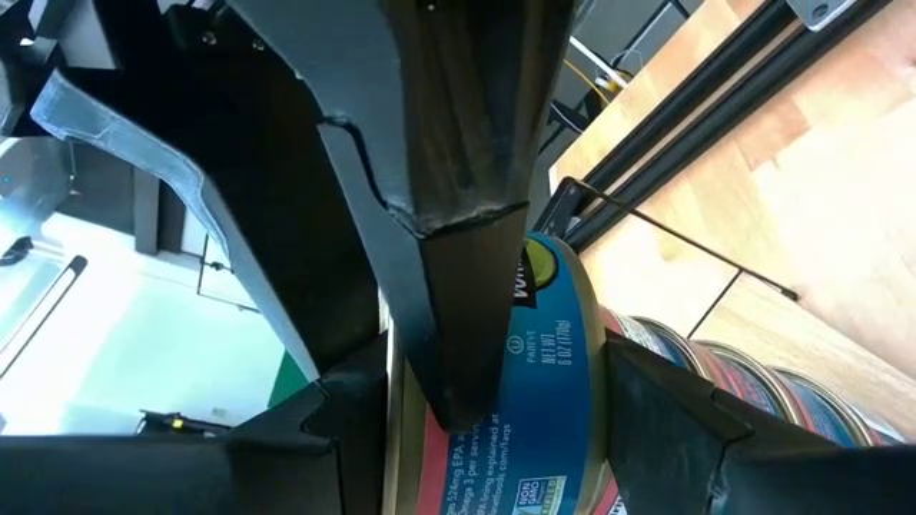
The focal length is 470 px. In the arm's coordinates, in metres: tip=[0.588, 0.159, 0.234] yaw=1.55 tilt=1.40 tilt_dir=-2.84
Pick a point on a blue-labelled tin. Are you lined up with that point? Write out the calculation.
Blue-labelled tin: at (551, 374)
Spot straight below the gripper: (504, 343)
Offset right in the image ≈ 0.014 m
Offset up in the image ≈ -0.018 m
Image right, in the arm's axes = (cos(yaw), sin(yaw)) = (cos(1.55), sin(1.55)) = (0.021, 1.000)
Image up, in the arm's axes = (-sin(yaw), cos(yaw)) = (-1.000, 0.021)
Move = offset right × image right + offset up × image up = 0.014 × (0.021, 1.000) + (-0.018) × (-1.000, 0.021) = (0.018, 0.014) m
New position = tip + move = (0.588, 0.159) + (0.018, 0.014) = (0.606, 0.173) m
Length of the move = √(0.018² + 0.014²) = 0.023 m
Lined up (within 0.02 m)? 0.023 ≥ 0.02, so no
